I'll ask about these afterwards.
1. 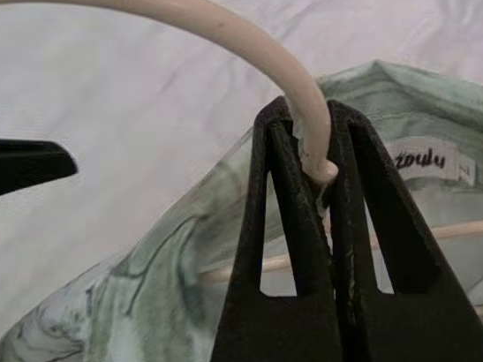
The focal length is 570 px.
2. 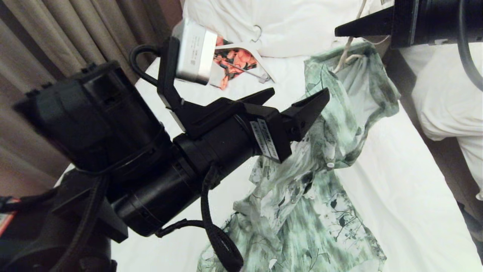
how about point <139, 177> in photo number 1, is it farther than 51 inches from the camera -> Nope
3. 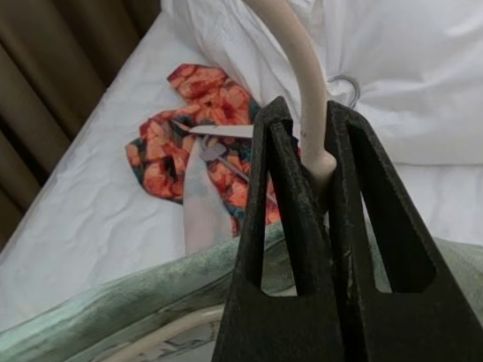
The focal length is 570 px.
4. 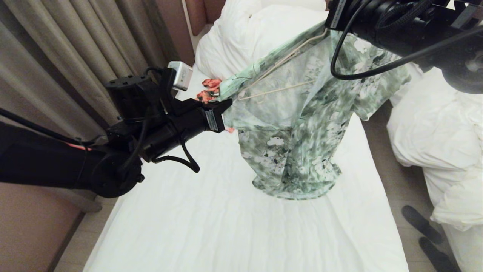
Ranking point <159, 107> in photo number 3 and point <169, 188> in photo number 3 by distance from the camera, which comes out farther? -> Point <159, 107> in photo number 3
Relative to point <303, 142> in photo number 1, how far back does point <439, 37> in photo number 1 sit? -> 15.8 inches
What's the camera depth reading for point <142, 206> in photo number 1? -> 21.1 inches
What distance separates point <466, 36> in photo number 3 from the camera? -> 29.2 inches
